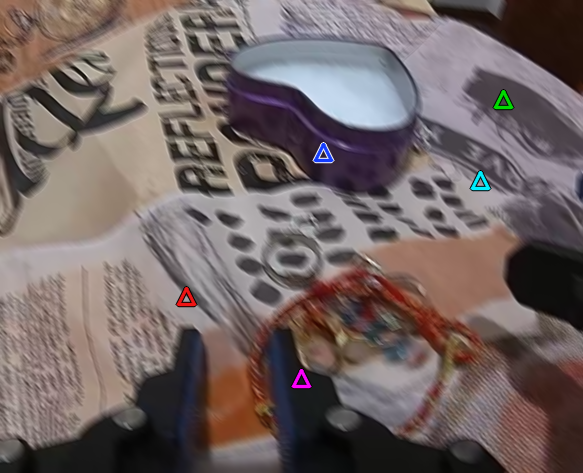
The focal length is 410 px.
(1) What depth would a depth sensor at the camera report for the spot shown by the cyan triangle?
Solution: Around 7.7in.
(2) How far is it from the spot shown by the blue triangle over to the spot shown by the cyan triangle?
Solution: Just about 3.4in.
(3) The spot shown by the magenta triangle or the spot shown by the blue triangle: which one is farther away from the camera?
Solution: I think the spot shown by the blue triangle.
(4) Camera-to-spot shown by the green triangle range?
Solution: About 10.0in from the camera.
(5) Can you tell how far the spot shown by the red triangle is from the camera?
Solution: That's 5.1in.
